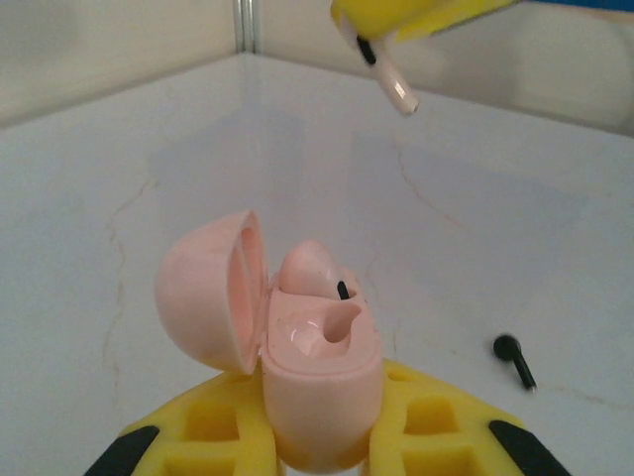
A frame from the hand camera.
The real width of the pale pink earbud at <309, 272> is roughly 1.2 cm.
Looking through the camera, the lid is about 6.0 cm away.
